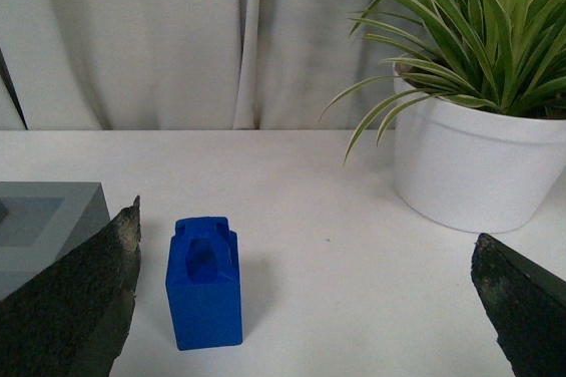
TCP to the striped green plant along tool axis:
10.8in
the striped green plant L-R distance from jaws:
Right 7.6in
